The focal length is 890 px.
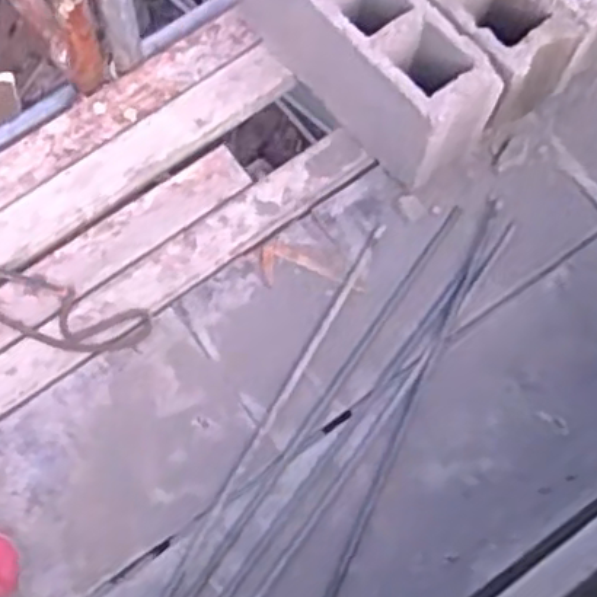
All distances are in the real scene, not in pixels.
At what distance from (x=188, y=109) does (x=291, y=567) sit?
2.258 ft

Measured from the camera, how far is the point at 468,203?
52.89 inches

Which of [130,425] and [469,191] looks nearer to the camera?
[130,425]

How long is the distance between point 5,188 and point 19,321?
0.731 ft

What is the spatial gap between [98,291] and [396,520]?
510 mm

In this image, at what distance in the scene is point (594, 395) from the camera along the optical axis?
126.9cm

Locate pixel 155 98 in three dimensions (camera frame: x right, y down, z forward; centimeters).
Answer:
(-22.8, -31.8, 137.2)

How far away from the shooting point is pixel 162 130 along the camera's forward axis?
4.450ft

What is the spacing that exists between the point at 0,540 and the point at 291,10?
0.852 m

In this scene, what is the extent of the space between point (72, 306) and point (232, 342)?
0.235m

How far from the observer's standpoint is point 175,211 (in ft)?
4.348

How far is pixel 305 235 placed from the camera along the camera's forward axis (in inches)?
51.63

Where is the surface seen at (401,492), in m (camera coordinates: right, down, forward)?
(0.129, 0.254, 1.220)

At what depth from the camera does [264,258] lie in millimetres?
1298

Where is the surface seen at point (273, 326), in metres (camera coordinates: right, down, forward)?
(-0.040, 0.039, 1.267)

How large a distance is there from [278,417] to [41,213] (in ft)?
1.538

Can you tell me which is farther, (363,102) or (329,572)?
(363,102)

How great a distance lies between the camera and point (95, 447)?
119.3 cm

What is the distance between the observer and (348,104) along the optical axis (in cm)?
134.5

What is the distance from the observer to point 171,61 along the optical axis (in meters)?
1.407

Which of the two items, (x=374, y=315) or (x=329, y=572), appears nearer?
(x=329, y=572)
